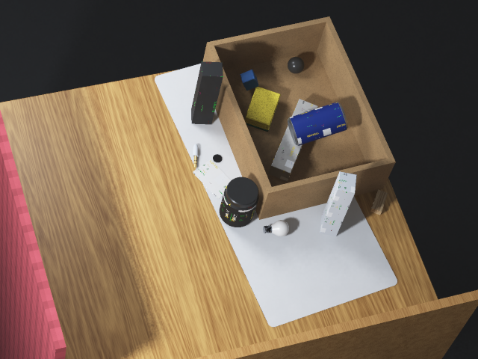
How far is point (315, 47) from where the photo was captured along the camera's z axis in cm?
340.8

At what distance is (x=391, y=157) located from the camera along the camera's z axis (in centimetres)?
316.6

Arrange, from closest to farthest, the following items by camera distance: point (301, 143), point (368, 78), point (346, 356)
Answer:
point (346, 356) → point (301, 143) → point (368, 78)

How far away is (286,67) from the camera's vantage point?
11.114 ft

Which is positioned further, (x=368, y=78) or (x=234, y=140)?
(x=368, y=78)

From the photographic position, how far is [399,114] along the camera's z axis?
4.365 m

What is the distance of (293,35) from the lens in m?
3.325

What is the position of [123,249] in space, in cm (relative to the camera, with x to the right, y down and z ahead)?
(-24.6, 14.9, 309.6)

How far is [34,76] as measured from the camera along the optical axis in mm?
4245

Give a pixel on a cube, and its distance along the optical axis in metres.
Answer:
(249,80), 3.291 metres

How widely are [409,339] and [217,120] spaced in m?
0.669

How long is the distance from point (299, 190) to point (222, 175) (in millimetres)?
198

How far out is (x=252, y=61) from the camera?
11.035 ft

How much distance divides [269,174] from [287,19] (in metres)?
1.338

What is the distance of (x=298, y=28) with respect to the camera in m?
3.305

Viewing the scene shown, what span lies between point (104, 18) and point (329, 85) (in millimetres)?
1210

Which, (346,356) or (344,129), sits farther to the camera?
(344,129)

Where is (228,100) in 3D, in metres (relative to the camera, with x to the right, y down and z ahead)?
(-0.022, -0.173, 3.191)

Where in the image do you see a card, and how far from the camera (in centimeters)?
(212, 178), 321.2 centimeters
